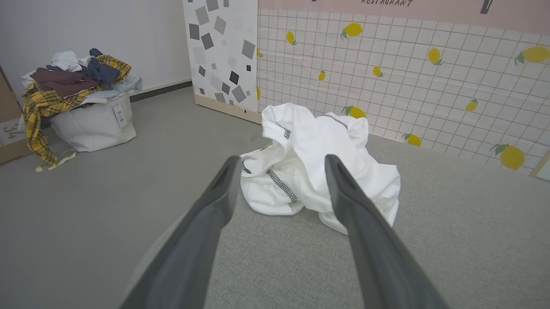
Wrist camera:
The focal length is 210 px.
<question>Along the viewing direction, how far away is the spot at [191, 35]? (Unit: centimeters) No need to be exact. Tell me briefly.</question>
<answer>The range from the camera to the spot at [191, 35] is 127 cm.</answer>
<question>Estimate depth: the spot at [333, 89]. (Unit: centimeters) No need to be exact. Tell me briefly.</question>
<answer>Seen from the camera, the spot at [333, 89] lies at a depth of 99 cm.</answer>
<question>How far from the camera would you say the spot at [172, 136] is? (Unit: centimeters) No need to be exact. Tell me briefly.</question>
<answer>The range from the camera to the spot at [172, 136] is 123 cm.</answer>
